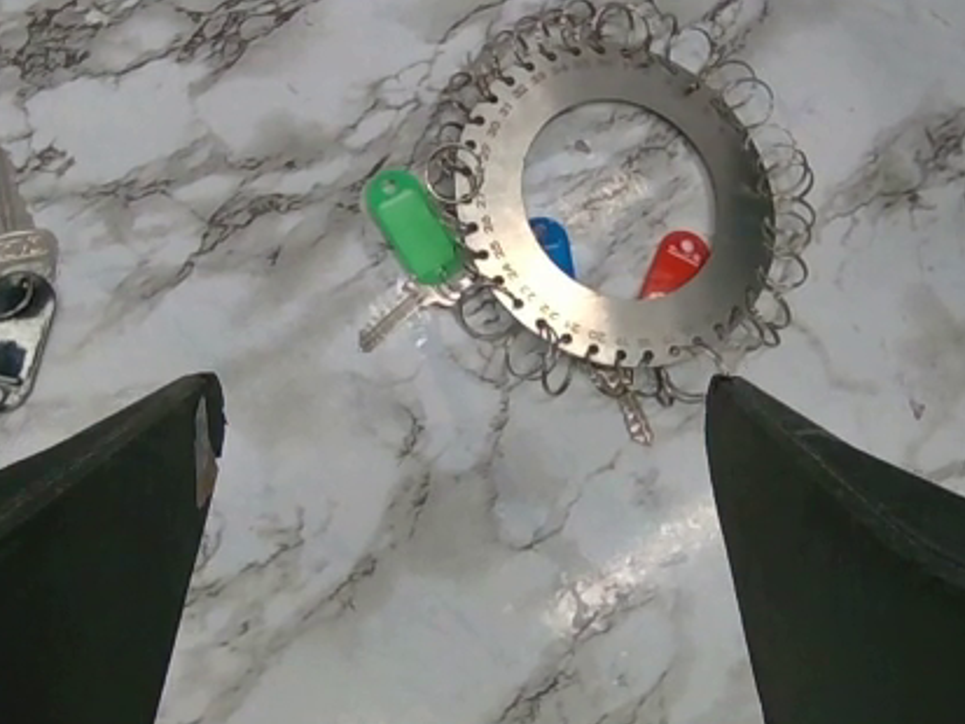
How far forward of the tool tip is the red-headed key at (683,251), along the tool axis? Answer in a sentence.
The fingertips would draw even with the red-headed key at (683,251) after a forward move of 0.17 m.

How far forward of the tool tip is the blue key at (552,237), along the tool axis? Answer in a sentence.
The fingertips would draw even with the blue key at (552,237) after a forward move of 0.17 m.

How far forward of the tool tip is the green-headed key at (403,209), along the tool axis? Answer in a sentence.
The fingertips would draw even with the green-headed key at (403,209) after a forward move of 0.17 m.

